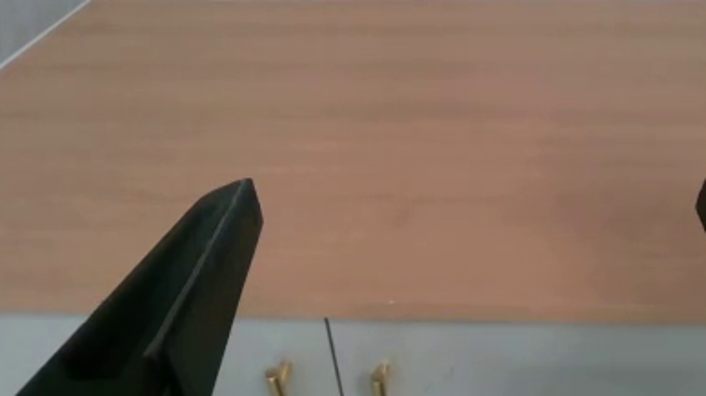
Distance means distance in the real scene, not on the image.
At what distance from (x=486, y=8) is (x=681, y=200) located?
476 mm

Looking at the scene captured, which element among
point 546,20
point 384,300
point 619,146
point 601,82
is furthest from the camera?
point 546,20

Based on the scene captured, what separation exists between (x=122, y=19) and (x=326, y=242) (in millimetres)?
592

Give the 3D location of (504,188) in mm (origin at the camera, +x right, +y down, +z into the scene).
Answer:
(133, -9, 502)

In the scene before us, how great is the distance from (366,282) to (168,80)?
412 millimetres

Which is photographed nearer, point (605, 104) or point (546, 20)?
point (605, 104)

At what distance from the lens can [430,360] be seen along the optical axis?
18.26 inches

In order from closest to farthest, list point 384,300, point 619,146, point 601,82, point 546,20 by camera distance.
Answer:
1. point 384,300
2. point 619,146
3. point 601,82
4. point 546,20

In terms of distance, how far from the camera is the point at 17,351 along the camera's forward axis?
1.671ft

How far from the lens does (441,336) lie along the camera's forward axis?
44.1 centimetres

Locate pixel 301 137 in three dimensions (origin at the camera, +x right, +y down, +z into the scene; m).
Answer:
(-0.048, -0.059, 0.598)

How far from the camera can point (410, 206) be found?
49.7 cm

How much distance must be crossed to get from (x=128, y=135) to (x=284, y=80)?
177mm

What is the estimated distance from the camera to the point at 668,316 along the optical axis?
1.251 ft

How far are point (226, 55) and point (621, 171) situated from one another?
49.4cm

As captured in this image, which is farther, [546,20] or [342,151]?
[546,20]

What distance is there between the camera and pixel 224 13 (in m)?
0.88

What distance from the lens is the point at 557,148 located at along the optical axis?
1.781 ft

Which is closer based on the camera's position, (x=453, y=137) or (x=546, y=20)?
(x=453, y=137)

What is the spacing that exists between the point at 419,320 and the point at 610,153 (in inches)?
10.29

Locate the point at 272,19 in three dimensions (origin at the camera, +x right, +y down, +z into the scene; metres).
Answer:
(-0.108, -0.248, 0.855)

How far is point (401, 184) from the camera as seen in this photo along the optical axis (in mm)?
521

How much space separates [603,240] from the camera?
438 millimetres
